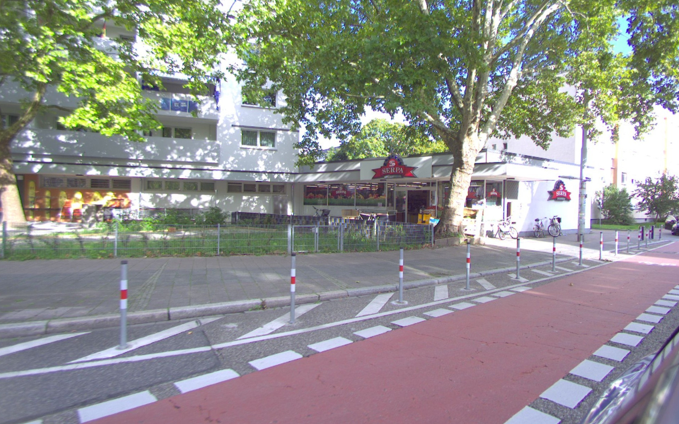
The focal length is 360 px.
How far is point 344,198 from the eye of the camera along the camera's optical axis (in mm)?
23332

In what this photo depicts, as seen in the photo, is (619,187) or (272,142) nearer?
(272,142)

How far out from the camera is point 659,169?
47949 millimetres

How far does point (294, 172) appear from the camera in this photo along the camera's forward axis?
25.3 m

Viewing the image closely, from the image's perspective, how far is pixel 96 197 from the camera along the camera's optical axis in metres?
21.5

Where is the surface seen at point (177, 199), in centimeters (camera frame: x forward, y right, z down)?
(2290, -1046, -75)

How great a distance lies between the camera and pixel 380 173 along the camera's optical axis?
19135mm

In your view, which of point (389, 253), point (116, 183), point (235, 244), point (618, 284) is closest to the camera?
point (618, 284)

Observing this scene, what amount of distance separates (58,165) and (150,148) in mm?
4749

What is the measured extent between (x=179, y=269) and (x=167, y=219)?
9.83 metres

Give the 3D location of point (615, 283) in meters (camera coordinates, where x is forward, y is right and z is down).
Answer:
(7.79, 5.97, 1.49)

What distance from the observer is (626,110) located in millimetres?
17576

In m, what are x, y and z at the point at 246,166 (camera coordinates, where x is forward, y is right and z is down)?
(24.20, -6.37, -2.98)

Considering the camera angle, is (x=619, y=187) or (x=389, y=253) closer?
(x=389, y=253)

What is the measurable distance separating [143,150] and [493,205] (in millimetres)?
20607

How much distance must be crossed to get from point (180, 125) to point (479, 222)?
19.7m

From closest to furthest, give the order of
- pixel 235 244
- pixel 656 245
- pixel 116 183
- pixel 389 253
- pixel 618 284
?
1. pixel 618 284
2. pixel 235 244
3. pixel 389 253
4. pixel 656 245
5. pixel 116 183

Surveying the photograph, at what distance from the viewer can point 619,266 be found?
10.4 metres

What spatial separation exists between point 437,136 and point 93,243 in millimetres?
16296

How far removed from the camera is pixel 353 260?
9845 millimetres

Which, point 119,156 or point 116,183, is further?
point 116,183

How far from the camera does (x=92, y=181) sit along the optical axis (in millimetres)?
26329

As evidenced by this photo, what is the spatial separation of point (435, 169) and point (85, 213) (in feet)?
55.7
